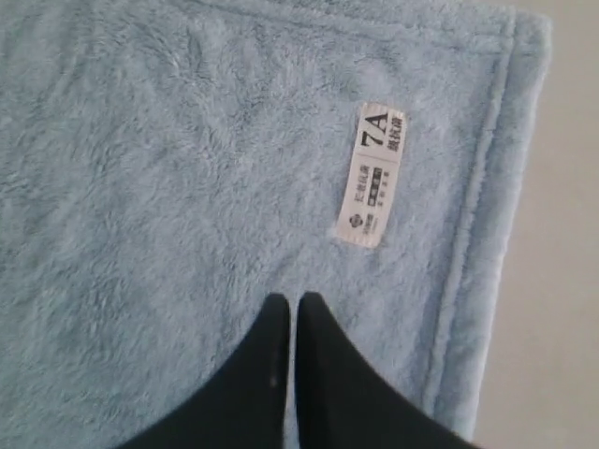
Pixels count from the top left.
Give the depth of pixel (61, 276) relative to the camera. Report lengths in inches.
7.4
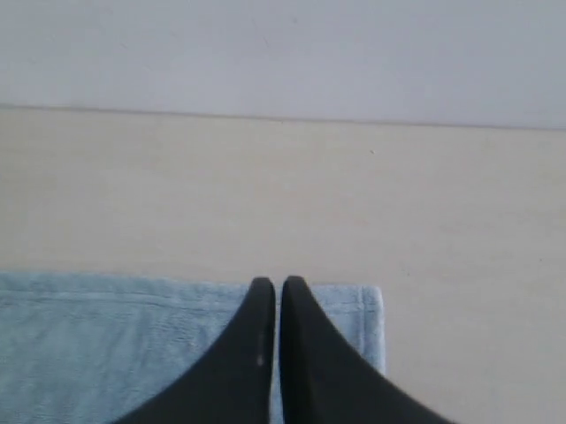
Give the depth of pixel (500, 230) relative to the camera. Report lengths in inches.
15.3
